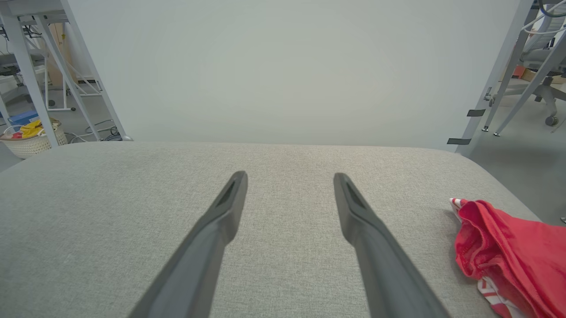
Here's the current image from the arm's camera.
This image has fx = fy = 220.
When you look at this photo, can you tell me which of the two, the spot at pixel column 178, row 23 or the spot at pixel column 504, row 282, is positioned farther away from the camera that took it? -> Between the spot at pixel column 178, row 23 and the spot at pixel column 504, row 282, the object deeper in the scene is the spot at pixel column 178, row 23.
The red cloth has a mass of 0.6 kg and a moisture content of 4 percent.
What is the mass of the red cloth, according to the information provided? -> The mass of the red cloth is 0.6 kg.
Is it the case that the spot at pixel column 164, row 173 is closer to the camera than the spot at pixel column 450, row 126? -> yep
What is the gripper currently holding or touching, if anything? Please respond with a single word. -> Nothing
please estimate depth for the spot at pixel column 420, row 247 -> Along the camera's viewing axis, the spot at pixel column 420, row 247 is 265 mm out.
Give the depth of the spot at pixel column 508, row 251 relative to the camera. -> The spot at pixel column 508, row 251 lies at roughly 207 mm from the camera.
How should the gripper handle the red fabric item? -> It should pinch a raised fold of the fabric gently and lift it slowly.
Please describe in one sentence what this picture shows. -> The picture shows two gripper fingers extended over a pale, speckled surface with a red cloth at the right side, a plain light-coloured panel behind it, and parts of a room with chairs and a basket visible beyond.
